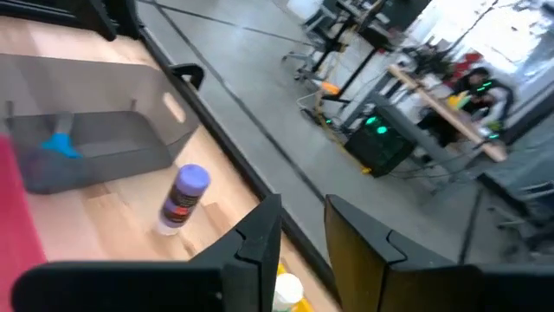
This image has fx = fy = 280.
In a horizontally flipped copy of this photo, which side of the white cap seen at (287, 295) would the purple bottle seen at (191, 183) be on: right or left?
right

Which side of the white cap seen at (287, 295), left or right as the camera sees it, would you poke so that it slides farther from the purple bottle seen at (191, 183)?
left

